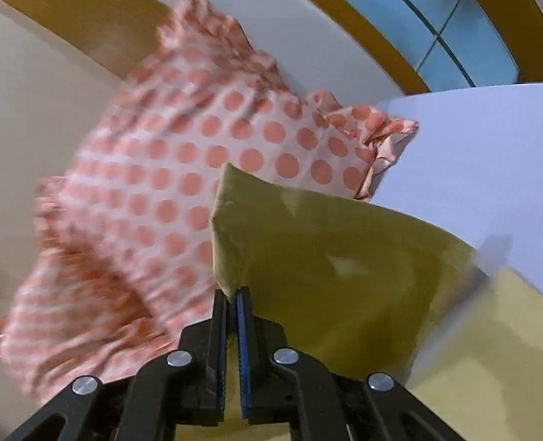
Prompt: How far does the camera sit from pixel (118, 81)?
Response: 14.1 inches

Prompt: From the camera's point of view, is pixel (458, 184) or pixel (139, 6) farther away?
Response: pixel (139, 6)

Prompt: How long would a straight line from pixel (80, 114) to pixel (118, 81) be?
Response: 2.9 inches

